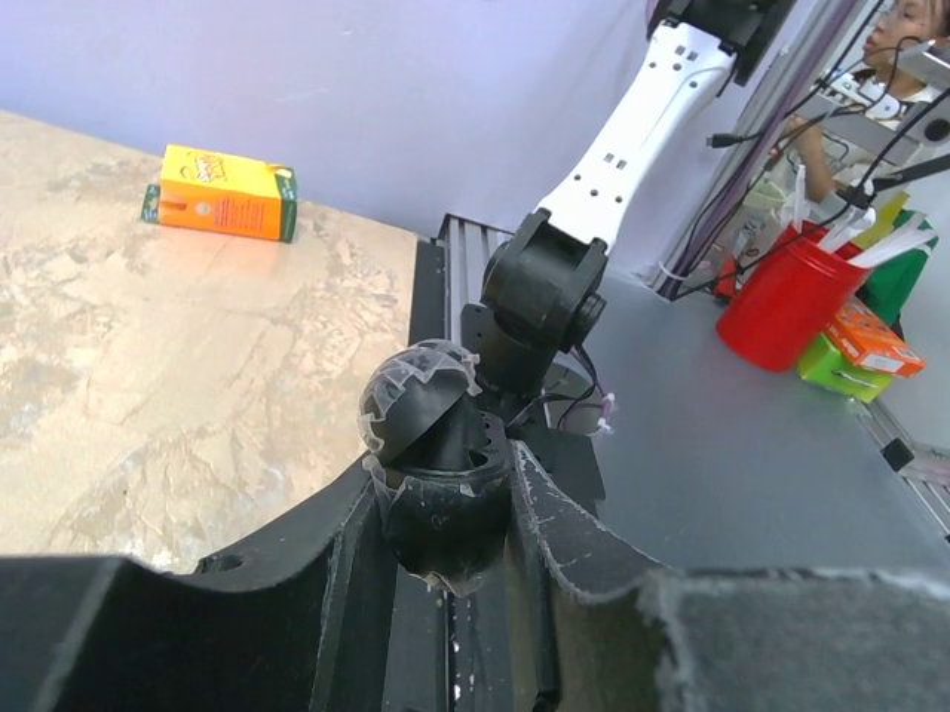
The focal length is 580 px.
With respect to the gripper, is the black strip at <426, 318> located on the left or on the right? left
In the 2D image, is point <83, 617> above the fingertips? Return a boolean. False
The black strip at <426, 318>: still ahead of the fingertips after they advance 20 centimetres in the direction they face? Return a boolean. True
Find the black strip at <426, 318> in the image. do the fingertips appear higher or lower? Lower
